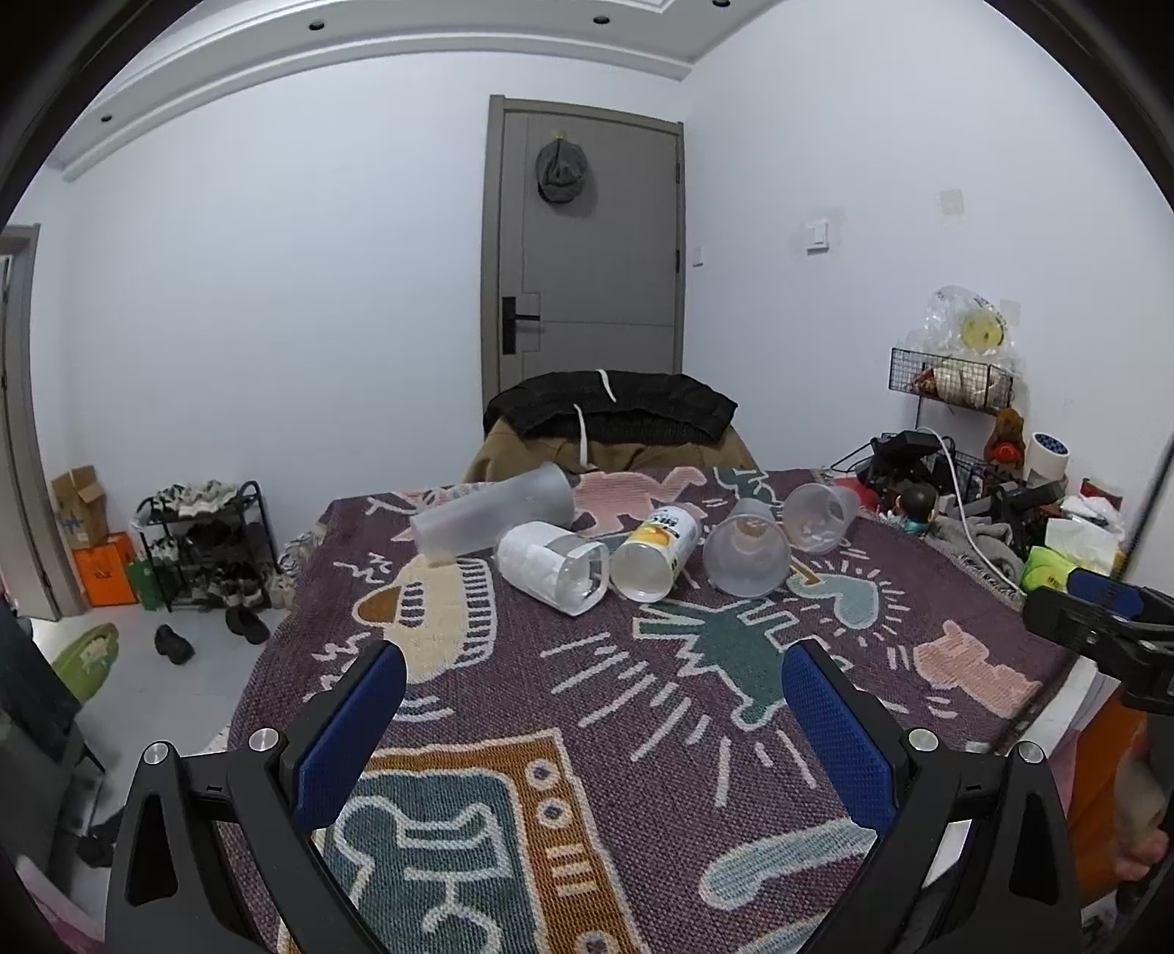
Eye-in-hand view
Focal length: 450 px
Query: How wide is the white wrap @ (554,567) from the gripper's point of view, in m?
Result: Close to 0.069 meters.
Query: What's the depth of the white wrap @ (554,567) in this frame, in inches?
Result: I'd estimate 15.2 inches.
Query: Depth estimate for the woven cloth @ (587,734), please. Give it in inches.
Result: Looks like 10.8 inches.
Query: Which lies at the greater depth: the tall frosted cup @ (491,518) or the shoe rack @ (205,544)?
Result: The farther one is the shoe rack.
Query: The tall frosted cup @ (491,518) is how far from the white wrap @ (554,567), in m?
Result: Just about 0.152 meters.
